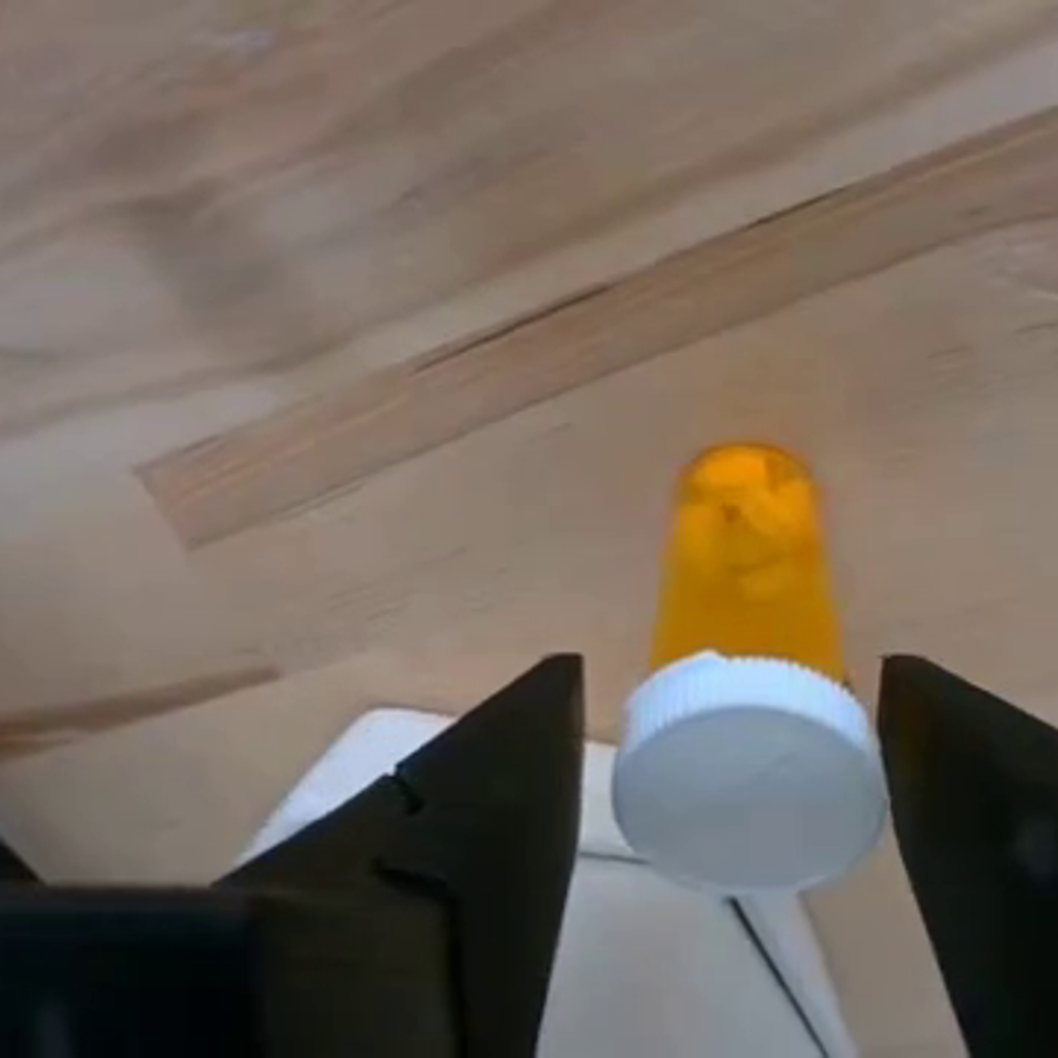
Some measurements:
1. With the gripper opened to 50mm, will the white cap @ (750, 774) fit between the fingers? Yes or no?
Yes.
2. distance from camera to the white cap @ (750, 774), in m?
About 0.090m.
